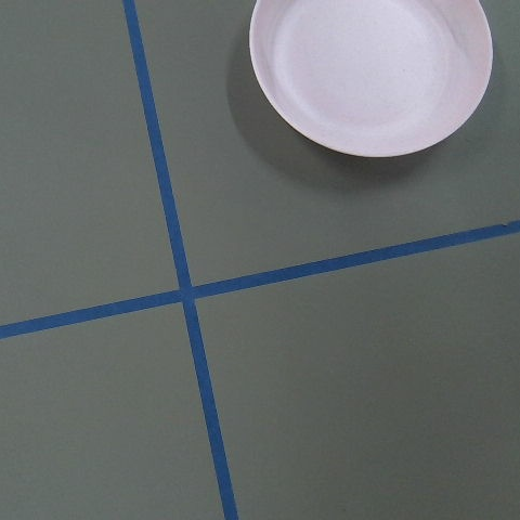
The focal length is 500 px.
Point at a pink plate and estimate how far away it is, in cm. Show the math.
Location: (368, 70)
Edges: (257, 79), (489, 79)
Apparent span = 489 - 257 = 232 px
True span ~ 18.9 cm
Depth = focal length * true span / apparent span = 500 * 18.9 / 232 = 40.7 cm
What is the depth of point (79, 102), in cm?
43.1
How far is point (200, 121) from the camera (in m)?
0.429
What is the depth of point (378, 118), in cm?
42.4
